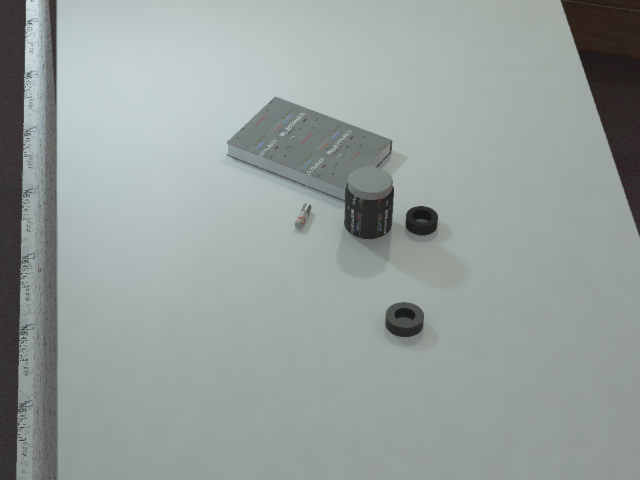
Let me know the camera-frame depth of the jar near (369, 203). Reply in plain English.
About 326cm.
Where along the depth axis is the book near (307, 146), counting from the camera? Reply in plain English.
The depth is 346cm.
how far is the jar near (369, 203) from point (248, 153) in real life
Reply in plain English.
28cm
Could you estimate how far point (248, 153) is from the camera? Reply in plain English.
345cm.
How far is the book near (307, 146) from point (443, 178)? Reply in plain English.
It comes to 23cm.
